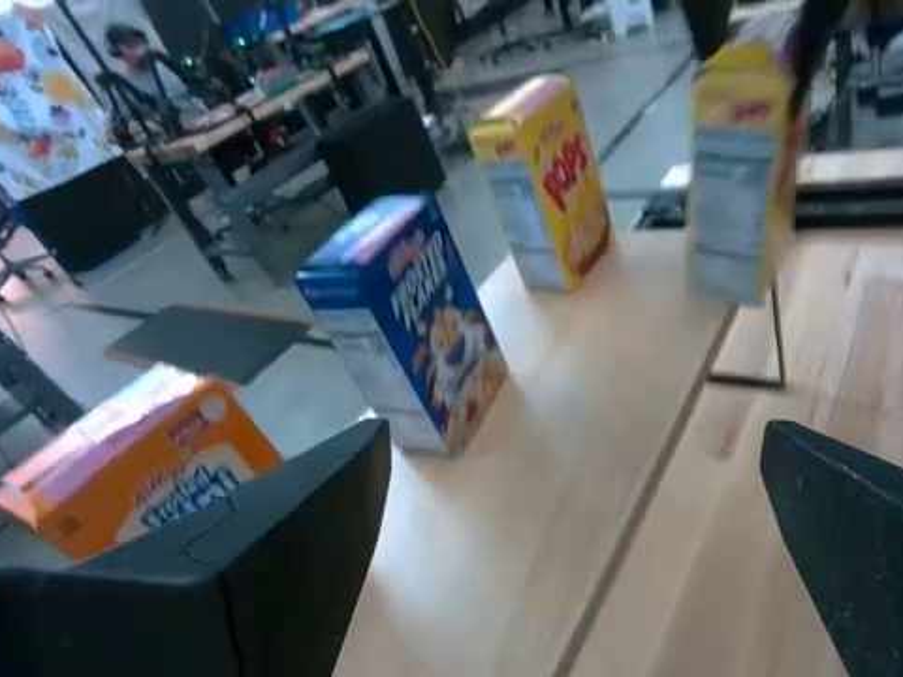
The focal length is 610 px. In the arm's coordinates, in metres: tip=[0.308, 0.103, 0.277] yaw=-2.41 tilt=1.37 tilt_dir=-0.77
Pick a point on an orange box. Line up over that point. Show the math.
Orange box: pixel (168, 444)
Where the gripper would land: below the image
Offset right in the image ≈ -0.154 m
Offset up in the image ≈ 0.081 m
Image right, in the arm's axes = (cos(yaw), sin(yaw)) = (cos(-2.41), sin(-2.41)) = (-0.744, -0.668)
Image up, in the arm's axes = (-sin(yaw), cos(yaw)) = (0.668, -0.744)
Move = offset right × image right + offset up × image up = -0.154 × (-0.744, -0.668) + 0.081 × (0.668, -0.744) = (0.169, 0.043) m
Goal = tip + move = (0.308, 0.103) + (0.169, 0.043) = (0.477, 0.146) m
Length of the move = √(0.169² + 0.043²) = 0.174 m
Lined up already (within 0.02 m)? 0.174 ≥ 0.02, so no
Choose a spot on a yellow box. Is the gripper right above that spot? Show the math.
Yellow box: pixel (535, 153)
Where the gripper would land: below the image
Offset right in the image ≈ -0.015 m
Offset up in the image ≈ 0.298 m
Image right, in the arm's axes = (cos(yaw), sin(yaw)) = (cos(-2.41), sin(-2.41)) = (-0.744, -0.668)
Image up, in the arm's axes = (-sin(yaw), cos(yaw)) = (0.668, -0.744)
Move = offset right × image right + offset up × image up = -0.015 × (-0.744, -0.668) + 0.298 × (0.668, -0.744) = (0.210, -0.212) m
Goal = tip + move = (0.308, 0.103) + (0.210, -0.212) = (0.518, -0.109) m
Length of the move = √(0.210² + (-0.212)²) = 0.298 m
Lined up (within 0.02 m)? 0.298 ≥ 0.02, so no
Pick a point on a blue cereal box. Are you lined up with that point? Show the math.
Blue cereal box: pixel (384, 281)
Where the gripper would land: below the image
Offset right in the image ≈ -0.088 m
Offset up in the image ≈ 0.167 m
Image right, in the arm's axes = (cos(yaw), sin(yaw)) = (cos(-2.41), sin(-2.41)) = (-0.744, -0.668)
Image up, in the arm's axes = (-sin(yaw), cos(yaw)) = (0.668, -0.744)
Move = offset right × image right + offset up × image up = -0.088 × (-0.744, -0.668) + 0.167 × (0.668, -0.744) = (0.177, -0.065) m
Goal = tip + move = (0.308, 0.103) + (0.177, -0.065) = (0.485, 0.038) m
Length of the move = √(0.177² + (-0.065)²) = 0.189 m
Lined up (within 0.02 m)? 0.189 ≥ 0.02, so no
